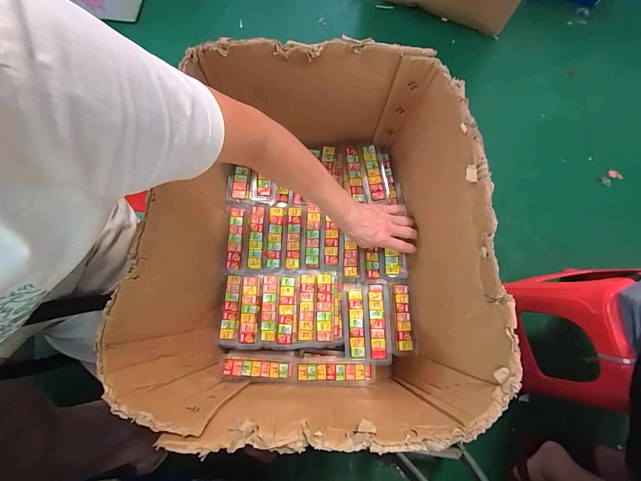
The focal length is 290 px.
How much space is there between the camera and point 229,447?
0.304 m

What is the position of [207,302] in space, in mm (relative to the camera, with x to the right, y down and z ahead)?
(-206, 113, 523)

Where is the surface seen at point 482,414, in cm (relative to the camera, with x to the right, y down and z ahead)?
(18.1, 19.4, 31.9)

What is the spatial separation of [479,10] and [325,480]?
169.6 centimetres

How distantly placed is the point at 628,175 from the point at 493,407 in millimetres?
1282

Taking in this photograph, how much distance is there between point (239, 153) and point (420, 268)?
0.366 metres

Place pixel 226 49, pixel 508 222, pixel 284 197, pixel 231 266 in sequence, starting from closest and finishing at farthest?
pixel 226 49
pixel 231 266
pixel 284 197
pixel 508 222

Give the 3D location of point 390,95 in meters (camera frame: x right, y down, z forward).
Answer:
(0.116, -0.239, 0.473)

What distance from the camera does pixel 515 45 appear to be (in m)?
1.190

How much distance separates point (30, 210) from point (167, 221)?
0.625 feet

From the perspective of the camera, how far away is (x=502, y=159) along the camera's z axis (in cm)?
114.4

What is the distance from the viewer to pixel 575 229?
4.017 ft

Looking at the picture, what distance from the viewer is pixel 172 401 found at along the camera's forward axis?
1.182 ft

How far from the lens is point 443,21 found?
121.3cm

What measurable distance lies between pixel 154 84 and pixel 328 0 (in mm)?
1432

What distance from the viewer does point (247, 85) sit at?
44.8 centimetres

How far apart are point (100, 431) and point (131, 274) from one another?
1.650ft

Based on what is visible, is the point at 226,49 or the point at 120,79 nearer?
the point at 120,79

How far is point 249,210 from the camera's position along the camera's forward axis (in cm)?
57.8

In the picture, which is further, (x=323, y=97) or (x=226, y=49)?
(x=323, y=97)

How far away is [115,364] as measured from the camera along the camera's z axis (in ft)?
1.079

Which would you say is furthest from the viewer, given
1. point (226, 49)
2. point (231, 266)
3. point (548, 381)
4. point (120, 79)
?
point (548, 381)

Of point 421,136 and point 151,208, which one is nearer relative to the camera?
point 151,208
